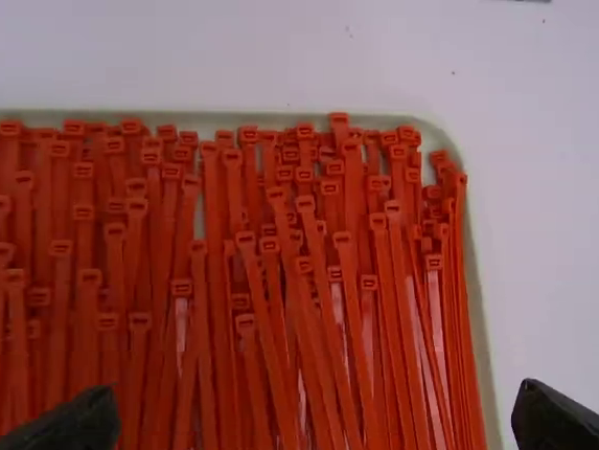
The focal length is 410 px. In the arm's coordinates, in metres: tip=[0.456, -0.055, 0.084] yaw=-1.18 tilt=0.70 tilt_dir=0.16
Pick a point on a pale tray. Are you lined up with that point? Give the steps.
Pale tray: pixel (474, 313)
Where the gripper would land if lowered straight down: (278, 377)
Gap right in the image ≈ 0.105 m
Gap up in the image ≈ 0.030 m
Image right, in the arm's axes = (cos(yaw), sin(yaw)) = (cos(-1.18), sin(-1.18)) = (0.381, -0.925)
Image up, in the arm's axes = (-sin(yaw), cos(yaw)) = (0.925, 0.381)
Move = gap right * image right + gap up * image up = 0.105 * (0.381, -0.925) + 0.030 * (0.925, 0.381) = (0.068, -0.086) m
New position = tip + move = (0.456, -0.055) + (0.068, -0.086) = (0.524, -0.141) m
Length of the move = sqrt(0.068^2 + (-0.086)^2) = 0.110 m
Lined up (within 0.02 m)? 0.110 >= 0.02, so no
